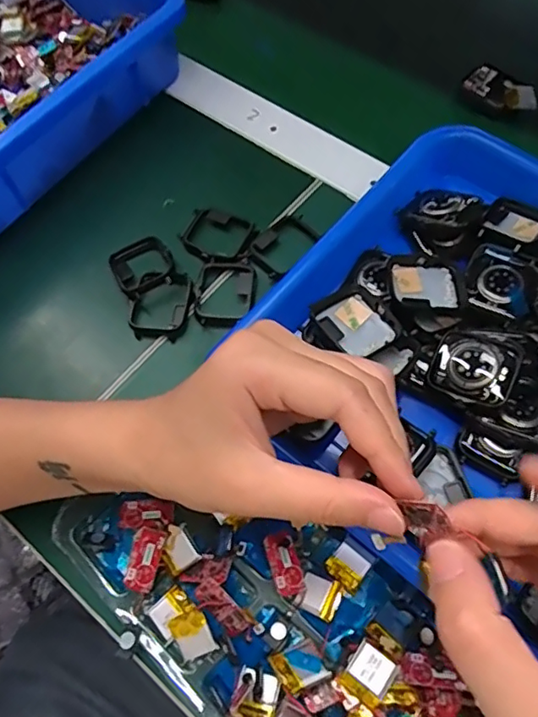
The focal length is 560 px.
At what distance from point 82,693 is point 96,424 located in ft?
0.978

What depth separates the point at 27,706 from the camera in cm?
41.5

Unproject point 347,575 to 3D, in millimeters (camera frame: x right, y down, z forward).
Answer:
(38, 106, 272)

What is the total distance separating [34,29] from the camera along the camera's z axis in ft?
1.530

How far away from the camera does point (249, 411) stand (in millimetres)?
196

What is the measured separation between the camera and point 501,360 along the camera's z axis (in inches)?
10.91

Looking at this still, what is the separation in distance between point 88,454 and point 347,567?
0.135 m

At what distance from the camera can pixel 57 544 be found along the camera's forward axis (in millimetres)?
287

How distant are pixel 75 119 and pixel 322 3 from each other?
1351mm

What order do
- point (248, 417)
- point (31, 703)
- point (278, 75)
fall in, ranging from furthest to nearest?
point (278, 75) > point (31, 703) > point (248, 417)

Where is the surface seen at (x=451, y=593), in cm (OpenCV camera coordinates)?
(5.5, 7.1, 16.8)

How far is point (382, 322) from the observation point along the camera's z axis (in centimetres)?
29.4

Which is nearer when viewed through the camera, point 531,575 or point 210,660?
point 531,575

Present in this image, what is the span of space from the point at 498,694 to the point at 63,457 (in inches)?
7.12

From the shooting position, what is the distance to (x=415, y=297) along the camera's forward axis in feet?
0.993

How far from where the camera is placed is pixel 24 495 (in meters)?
0.269

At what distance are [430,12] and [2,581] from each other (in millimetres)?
1608

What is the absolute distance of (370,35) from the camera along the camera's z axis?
1526 millimetres

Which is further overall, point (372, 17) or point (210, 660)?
point (372, 17)

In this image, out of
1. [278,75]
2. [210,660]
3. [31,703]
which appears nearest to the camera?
[210,660]

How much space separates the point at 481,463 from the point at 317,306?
11.5 centimetres

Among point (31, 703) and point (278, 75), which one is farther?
point (278, 75)

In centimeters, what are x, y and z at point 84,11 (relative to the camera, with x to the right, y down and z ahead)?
(-15.7, -29.5, 47.5)
